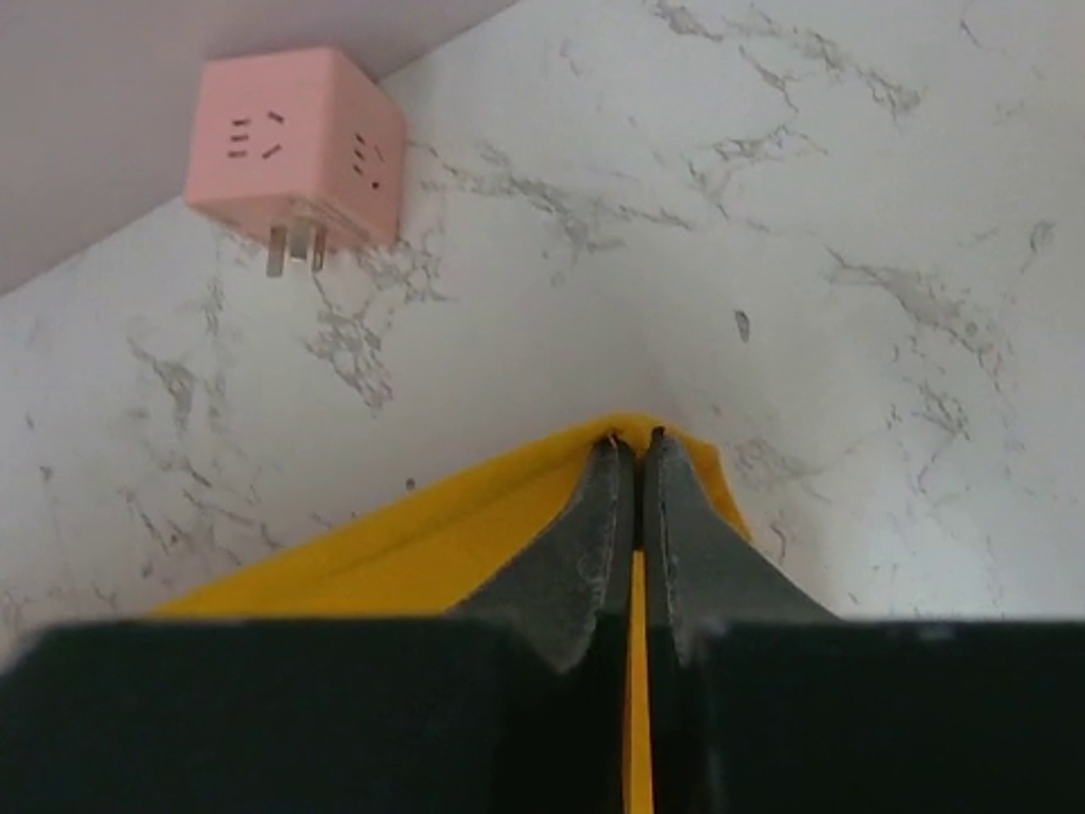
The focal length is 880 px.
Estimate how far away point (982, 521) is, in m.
0.30
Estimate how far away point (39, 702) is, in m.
0.03
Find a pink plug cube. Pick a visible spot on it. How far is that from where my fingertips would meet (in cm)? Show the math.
Where the fingertips would meet: pixel (643, 457), depth ≈ 14.9 cm
Pink plug cube: pixel (294, 147), depth ≈ 31.7 cm
Forward = object depth - fingertip depth = 31.7 - 14.9 = 16.8 cm
Right of the fingertips ≈ -12.8 cm
Down from the fingertips ≈ -8.8 cm
Total distance = √(forward² + right² + down²) = √(16.8² + (-12.8)² + (-8.8)²) = 22.9 cm
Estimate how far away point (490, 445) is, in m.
0.34
